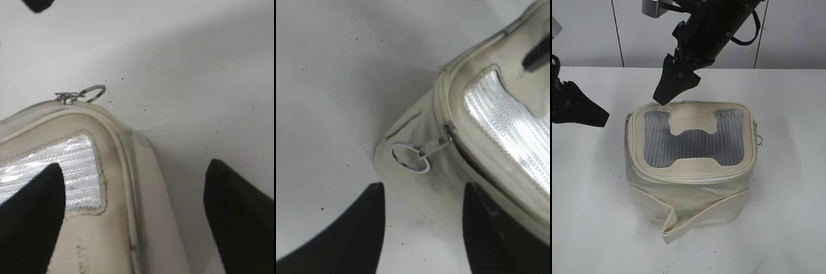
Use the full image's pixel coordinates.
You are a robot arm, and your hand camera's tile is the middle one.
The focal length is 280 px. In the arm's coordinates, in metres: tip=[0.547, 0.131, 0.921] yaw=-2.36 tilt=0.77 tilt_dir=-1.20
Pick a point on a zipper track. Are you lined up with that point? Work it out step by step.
Zipper track: at (475, 165)
Going straight down, the gripper lands at: (359, 215)
Error right in the image ≈ 0.040 m
Error up in the image ≈ 0.026 m
Image right, in the arm's axes = (cos(yaw), sin(yaw)) = (cos(-2.36), sin(-2.36)) = (-0.710, -0.704)
Image up, in the arm's axes = (-sin(yaw), cos(yaw)) = (0.704, -0.710)
Move = error right * image right + error up * image up = 0.040 * (-0.710, -0.704) + 0.026 * (0.704, -0.710) = (-0.010, -0.047) m
Goal = tip + move = (0.547, 0.131) + (-0.010, -0.047) = (0.537, 0.084) m
Distance to move = sqrt((-0.010)^2 + (-0.047)^2) = 0.048 m
Lined up (within 0.02 m)? 0.048 >= 0.02, so no
